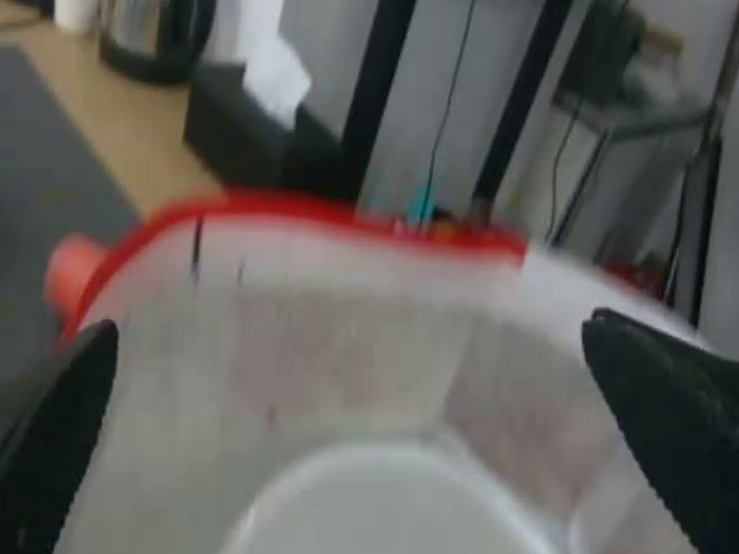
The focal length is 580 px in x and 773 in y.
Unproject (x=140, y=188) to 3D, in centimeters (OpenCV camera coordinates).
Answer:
(-29.9, -8.7, 72.5)

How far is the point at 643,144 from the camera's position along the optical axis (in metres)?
1.99

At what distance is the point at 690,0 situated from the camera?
88.40 inches

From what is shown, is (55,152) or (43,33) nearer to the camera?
(55,152)

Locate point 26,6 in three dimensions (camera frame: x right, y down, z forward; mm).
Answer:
(-601, -357, 946)

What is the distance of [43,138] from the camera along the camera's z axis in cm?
71.0

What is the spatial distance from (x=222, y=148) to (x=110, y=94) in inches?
8.75

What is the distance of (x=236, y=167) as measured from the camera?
0.77 m

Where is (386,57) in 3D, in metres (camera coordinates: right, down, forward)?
(0.024, -0.250, 0.885)

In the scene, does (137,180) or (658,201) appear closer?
(137,180)

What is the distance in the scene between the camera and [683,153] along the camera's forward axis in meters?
2.47

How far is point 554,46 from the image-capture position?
1.29m

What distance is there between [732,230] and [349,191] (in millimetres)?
2493

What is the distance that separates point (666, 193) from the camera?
2.63 metres

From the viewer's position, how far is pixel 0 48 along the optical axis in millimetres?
816

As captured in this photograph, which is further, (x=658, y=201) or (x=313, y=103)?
(x=658, y=201)

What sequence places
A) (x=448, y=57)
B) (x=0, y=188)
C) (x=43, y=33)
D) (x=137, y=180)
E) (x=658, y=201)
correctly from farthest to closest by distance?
(x=658, y=201), (x=448, y=57), (x=43, y=33), (x=137, y=180), (x=0, y=188)

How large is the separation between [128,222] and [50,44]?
1.322ft

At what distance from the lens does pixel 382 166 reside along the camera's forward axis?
1.19 meters

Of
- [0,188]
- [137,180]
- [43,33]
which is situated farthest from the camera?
[43,33]

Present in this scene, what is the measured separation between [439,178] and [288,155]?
26.25 inches

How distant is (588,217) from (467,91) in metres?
0.84

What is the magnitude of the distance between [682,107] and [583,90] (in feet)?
2.61
